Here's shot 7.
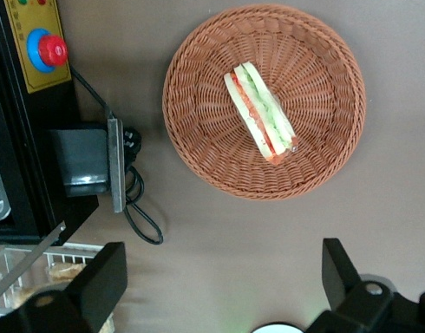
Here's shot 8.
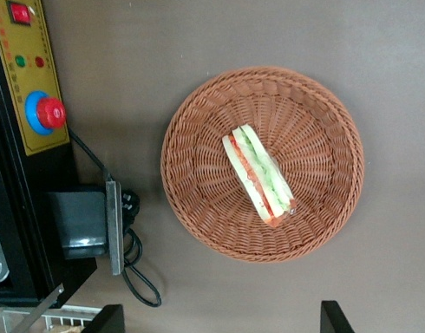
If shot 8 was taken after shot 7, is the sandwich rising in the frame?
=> No.
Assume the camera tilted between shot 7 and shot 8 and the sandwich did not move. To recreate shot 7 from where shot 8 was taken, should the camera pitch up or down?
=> Down.
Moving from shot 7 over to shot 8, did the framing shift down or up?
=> Up.
